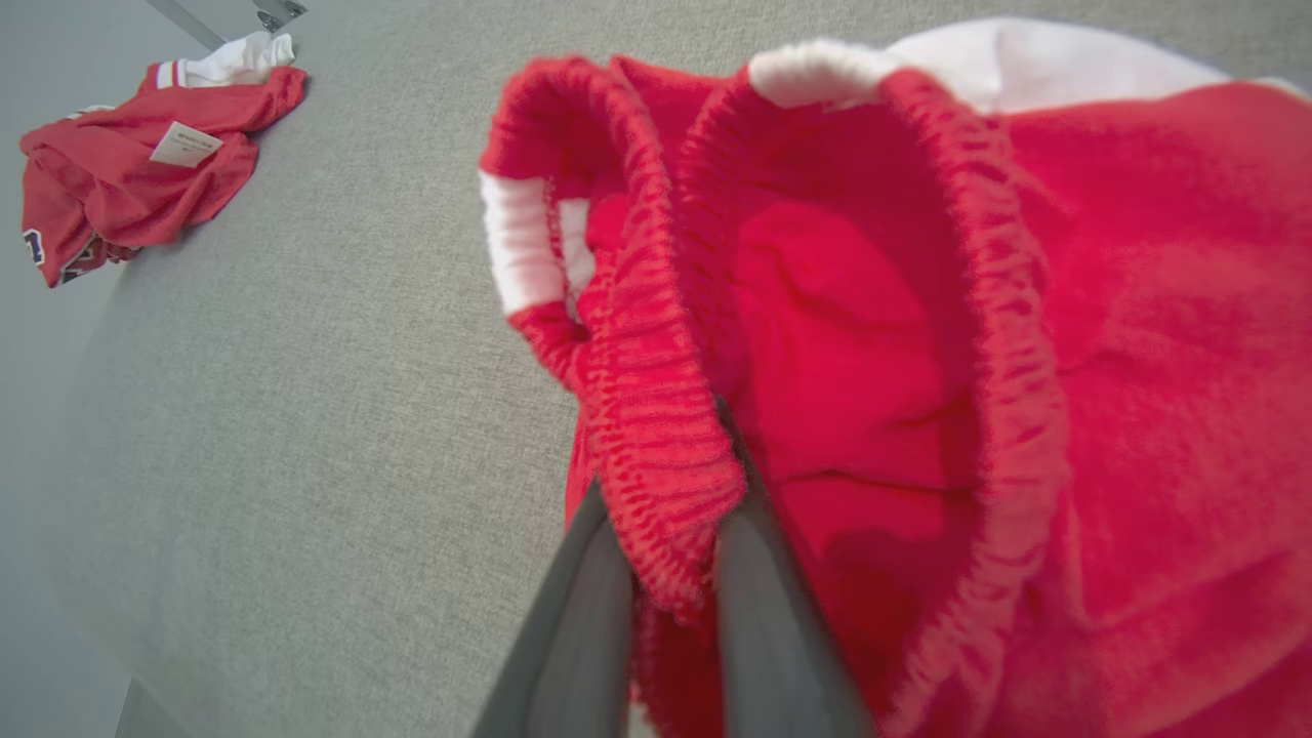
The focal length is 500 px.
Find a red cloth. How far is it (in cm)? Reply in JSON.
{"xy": [111, 203], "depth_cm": 28.7}
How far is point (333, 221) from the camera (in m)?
0.249
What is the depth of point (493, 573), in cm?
15.9
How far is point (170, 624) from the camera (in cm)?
22.7
